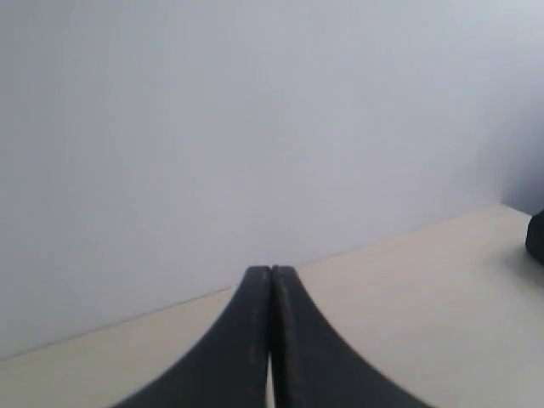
**Question:** Depth to the table at column 407, row 289, please. Measure in mm. A rough figure will do. Answer in a sentence.
**Answer:** In camera coordinates, the table at column 407, row 289 has a depth of 723 mm.

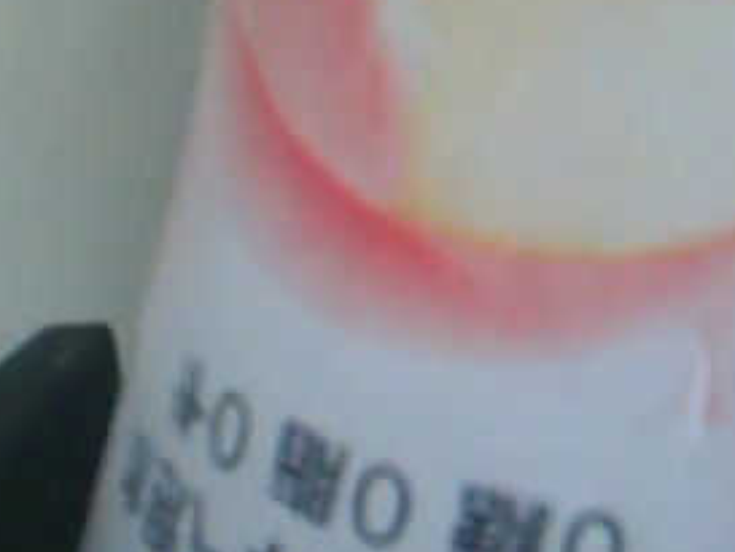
**Question:** Depth to the bottle at column 588, row 84, please. Measure in mm. A rough figure will do. Answer in a sentence.
**Answer:** In camera coordinates, the bottle at column 588, row 84 has a depth of 68 mm.

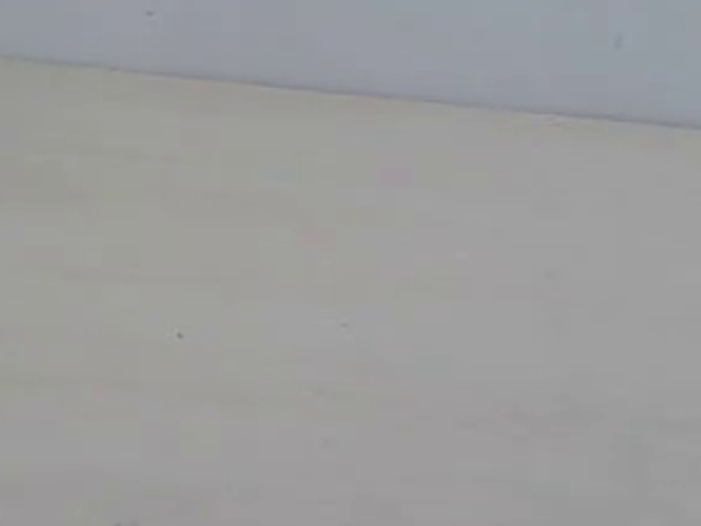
**Question:** Depth to the pale wood-grain counter at column 422, row 359, please. Measure in mm. A rough figure will do. Answer in a sentence.
**Answer:** In camera coordinates, the pale wood-grain counter at column 422, row 359 has a depth of 474 mm.

